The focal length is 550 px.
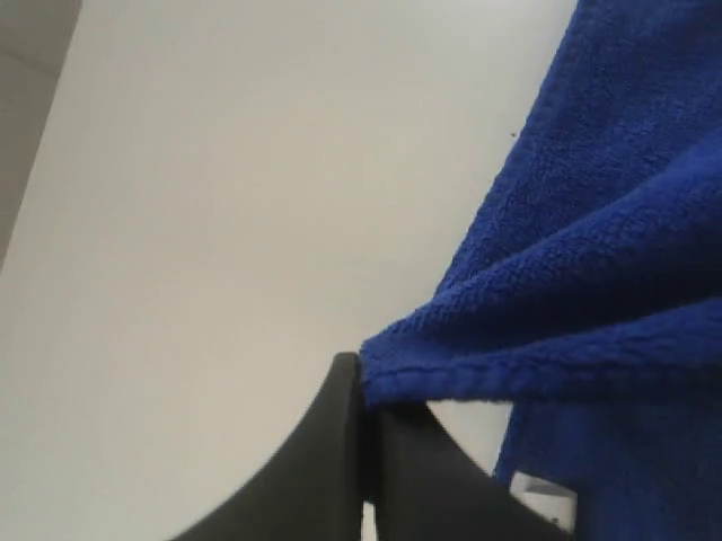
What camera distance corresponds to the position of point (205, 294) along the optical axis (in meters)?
0.274

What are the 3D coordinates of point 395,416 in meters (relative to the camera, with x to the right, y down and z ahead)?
(0.006, 0.027, 0.089)

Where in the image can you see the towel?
[587,259]

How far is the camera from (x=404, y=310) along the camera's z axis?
0.210m

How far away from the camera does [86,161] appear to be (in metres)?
0.363

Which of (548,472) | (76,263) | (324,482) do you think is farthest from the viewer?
(76,263)

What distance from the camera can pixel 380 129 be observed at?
9.15 inches

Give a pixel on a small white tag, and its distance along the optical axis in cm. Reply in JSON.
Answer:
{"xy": [542, 490], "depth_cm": 17.0}

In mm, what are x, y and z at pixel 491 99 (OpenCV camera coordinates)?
(49, -54, 208)

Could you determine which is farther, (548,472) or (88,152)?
(88,152)

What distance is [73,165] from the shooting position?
37.1 cm

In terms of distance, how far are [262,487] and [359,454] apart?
0.023 m

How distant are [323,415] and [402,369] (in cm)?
2.1

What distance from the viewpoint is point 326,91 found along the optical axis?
0.253 metres

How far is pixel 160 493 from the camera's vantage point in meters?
0.264

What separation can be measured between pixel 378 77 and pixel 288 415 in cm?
14.8

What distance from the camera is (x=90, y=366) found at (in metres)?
0.314

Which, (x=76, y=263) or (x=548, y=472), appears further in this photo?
(x=76, y=263)

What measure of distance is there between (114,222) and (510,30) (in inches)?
9.62
